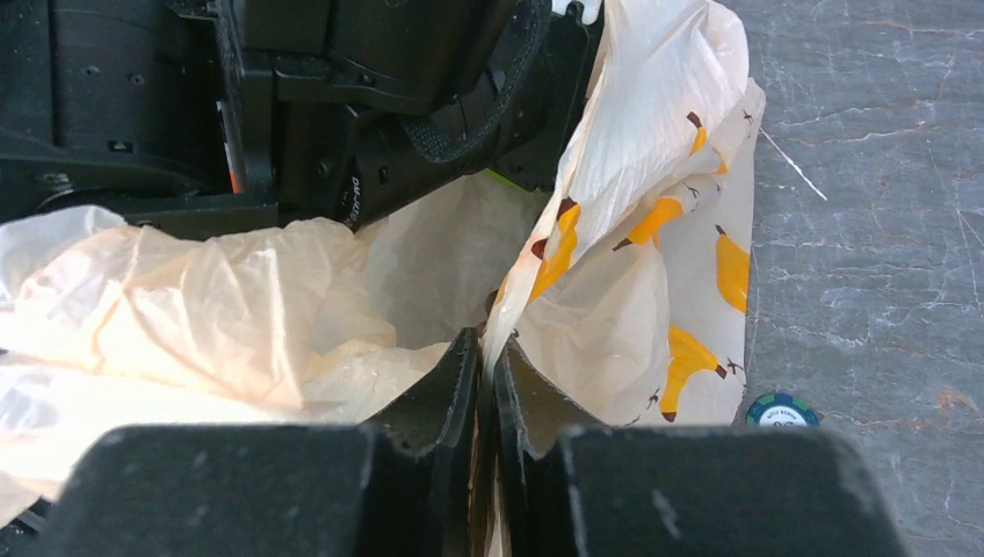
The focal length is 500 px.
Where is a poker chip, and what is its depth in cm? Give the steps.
Pixel: (776, 409)
Endpoints: (748, 410), (812, 408)
Size in the image = √((812 - 748)² + (410 - 408)²) = 64 px
True size ≈ 3.6 cm
Depth = focal length × true size / size in the image = 500 × 3.6 / 64 = 28.1 cm
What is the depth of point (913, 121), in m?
0.333
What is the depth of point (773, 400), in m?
0.288
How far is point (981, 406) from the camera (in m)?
0.276
